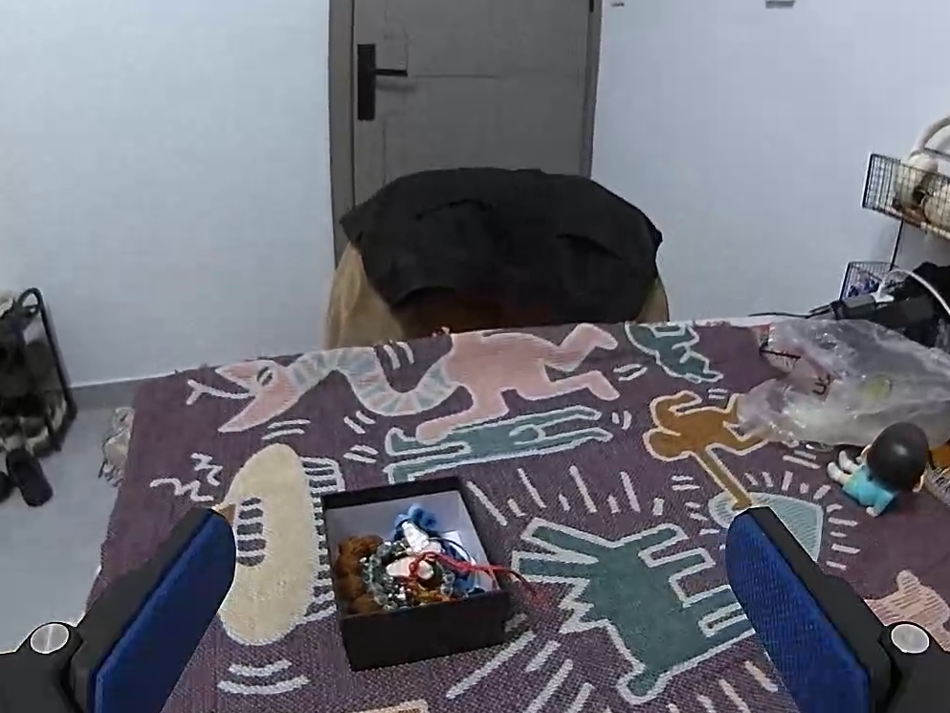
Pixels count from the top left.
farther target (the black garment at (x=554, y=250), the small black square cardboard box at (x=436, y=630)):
The black garment
